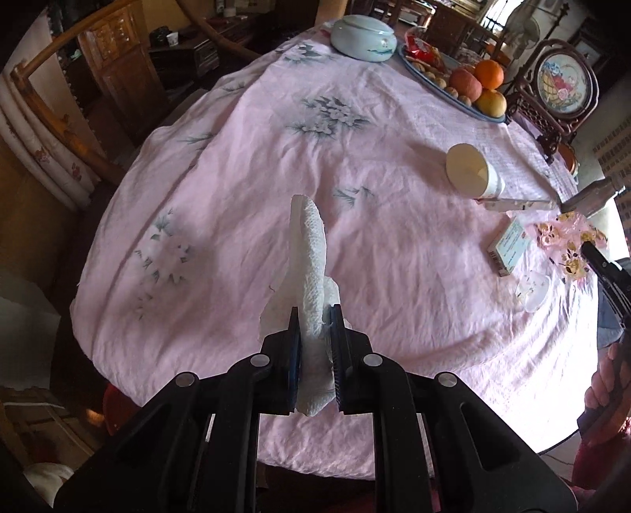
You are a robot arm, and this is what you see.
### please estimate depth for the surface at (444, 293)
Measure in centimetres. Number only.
22.7

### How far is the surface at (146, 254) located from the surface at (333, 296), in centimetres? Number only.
16.8

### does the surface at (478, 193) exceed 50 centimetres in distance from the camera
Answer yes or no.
no

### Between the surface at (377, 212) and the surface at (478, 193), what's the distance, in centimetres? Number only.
13.9

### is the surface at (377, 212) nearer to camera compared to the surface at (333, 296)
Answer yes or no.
no

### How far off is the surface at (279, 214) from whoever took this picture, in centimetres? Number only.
22.5

